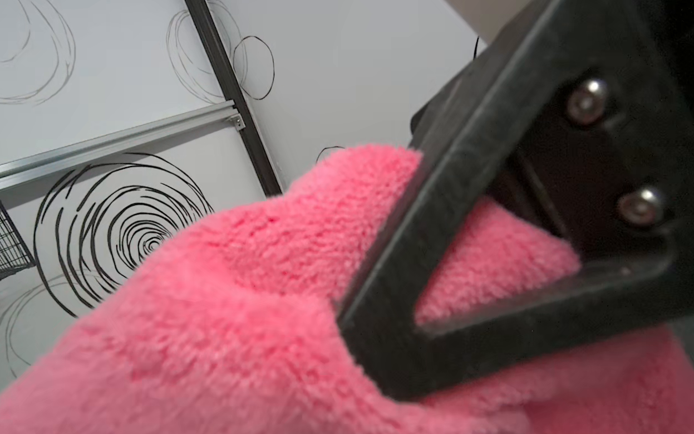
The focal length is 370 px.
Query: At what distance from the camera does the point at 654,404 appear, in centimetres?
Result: Depth: 8.2 centimetres.
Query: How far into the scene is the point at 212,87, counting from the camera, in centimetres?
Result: Maybe 83.6 centimetres.
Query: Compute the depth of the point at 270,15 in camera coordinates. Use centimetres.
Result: The depth is 75.7 centimetres.
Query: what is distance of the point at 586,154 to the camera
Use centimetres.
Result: Somewhere near 7.4 centimetres.
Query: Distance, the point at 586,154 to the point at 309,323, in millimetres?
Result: ~61 millimetres
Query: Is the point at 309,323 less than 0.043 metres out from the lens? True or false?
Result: false
